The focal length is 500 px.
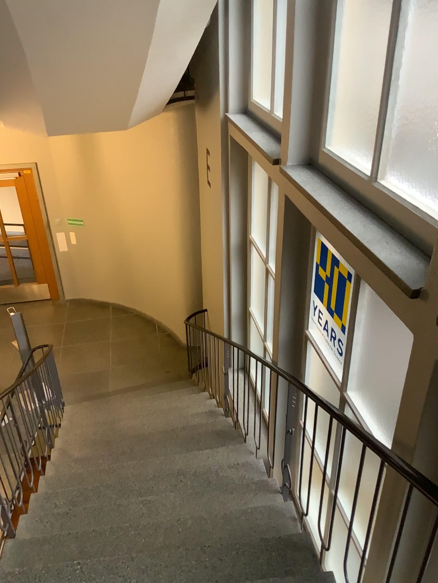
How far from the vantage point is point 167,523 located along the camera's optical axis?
285cm

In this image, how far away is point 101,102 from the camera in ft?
13.1

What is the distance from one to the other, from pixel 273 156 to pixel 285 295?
3.15ft

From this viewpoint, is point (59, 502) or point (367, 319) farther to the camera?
point (59, 502)

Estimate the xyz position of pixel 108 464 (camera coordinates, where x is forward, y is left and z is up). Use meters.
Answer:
(3.80, 0.83, -1.31)

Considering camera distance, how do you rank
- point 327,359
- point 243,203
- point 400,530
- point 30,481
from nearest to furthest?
point 400,530, point 327,359, point 30,481, point 243,203

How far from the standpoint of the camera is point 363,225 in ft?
7.09

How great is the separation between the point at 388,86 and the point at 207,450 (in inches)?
117

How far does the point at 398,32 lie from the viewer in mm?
1885

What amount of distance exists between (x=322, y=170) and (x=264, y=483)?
208 cm

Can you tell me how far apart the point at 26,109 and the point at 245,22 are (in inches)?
77.2

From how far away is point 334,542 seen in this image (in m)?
2.41

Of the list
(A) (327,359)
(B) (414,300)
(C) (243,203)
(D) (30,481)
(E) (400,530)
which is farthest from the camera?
(C) (243,203)

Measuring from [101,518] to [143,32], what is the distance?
2877mm

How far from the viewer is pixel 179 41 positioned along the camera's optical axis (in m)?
3.28

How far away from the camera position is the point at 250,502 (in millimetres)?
3107

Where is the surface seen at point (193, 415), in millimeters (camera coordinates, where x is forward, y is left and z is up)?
(4967, 251, -1228)

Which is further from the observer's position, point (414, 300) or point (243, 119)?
point (243, 119)

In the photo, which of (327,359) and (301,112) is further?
(327,359)

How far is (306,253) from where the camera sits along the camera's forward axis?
3230mm

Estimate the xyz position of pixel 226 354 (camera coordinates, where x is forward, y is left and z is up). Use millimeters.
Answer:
(4653, -71, -584)

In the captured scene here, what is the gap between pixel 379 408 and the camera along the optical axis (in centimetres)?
255

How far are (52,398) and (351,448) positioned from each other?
132 inches
